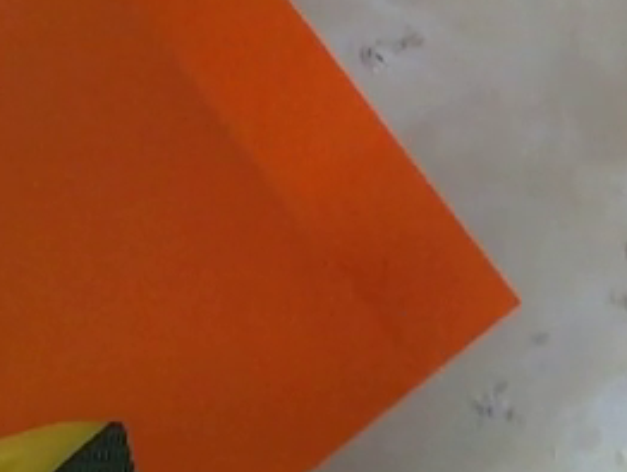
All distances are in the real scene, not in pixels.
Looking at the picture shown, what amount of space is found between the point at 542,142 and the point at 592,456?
0.066m

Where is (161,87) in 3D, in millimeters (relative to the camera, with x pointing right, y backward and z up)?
(-23, -149, 23)

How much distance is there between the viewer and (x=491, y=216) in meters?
0.198

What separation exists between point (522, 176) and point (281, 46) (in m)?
0.060

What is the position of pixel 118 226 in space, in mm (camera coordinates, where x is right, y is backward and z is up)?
(-29, -150, 2)

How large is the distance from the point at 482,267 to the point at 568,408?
0.109 feet

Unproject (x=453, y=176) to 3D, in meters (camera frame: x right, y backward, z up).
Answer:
(0.030, -0.200, 0.013)

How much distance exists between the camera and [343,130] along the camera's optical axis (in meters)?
0.202

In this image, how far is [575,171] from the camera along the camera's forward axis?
200 millimetres

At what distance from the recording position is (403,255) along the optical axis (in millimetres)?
196

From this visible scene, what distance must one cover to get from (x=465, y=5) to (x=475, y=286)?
0.210 ft

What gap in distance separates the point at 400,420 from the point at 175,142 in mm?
75

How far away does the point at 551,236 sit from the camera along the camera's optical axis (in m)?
0.197

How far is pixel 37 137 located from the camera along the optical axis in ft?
0.492

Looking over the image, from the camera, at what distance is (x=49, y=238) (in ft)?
0.495

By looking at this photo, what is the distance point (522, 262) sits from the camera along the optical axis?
0.196 meters

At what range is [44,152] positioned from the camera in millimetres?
150

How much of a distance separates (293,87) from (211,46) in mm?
20
